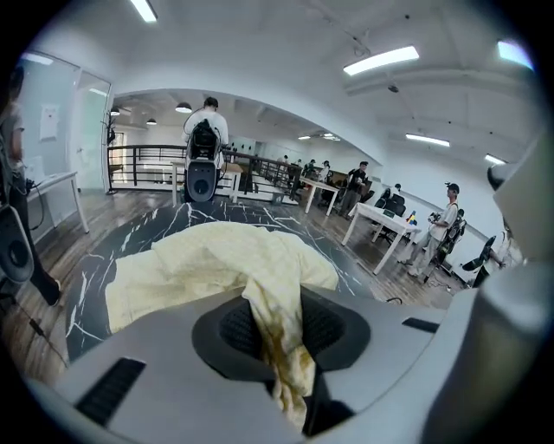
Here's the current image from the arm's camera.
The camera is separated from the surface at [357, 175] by 3.34 metres.
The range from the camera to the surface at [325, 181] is 4.02 metres.
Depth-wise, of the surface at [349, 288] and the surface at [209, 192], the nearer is the surface at [349, 288].
